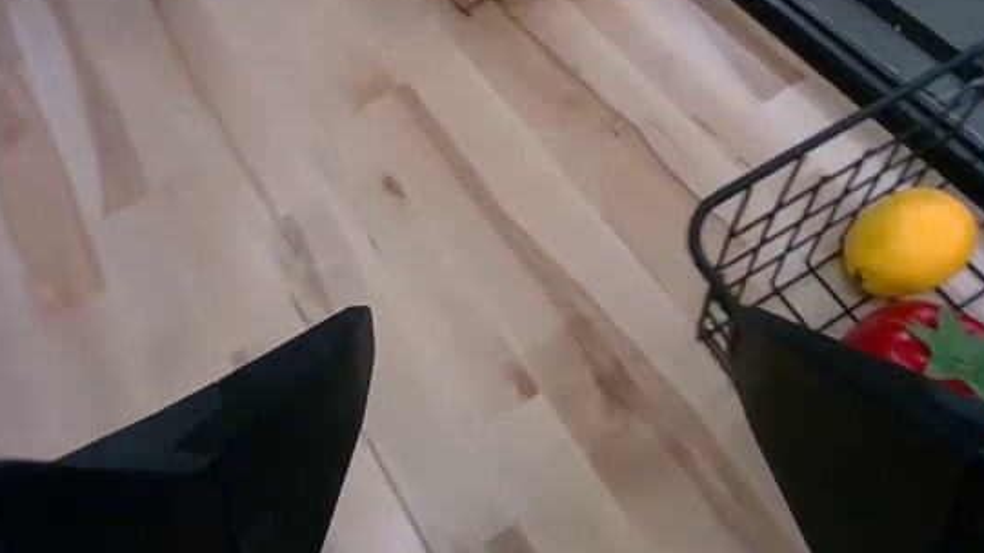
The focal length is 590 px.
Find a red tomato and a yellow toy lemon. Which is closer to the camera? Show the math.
Red tomato: at (923, 335), depth ≈ 24.6 cm
Yellow toy lemon: at (910, 239), depth ≈ 28.5 cm
Comparison: 24.6 < 28.5
Closer to the camera: red tomato
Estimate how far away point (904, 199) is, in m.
0.30
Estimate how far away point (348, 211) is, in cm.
36.0
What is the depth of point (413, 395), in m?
0.31
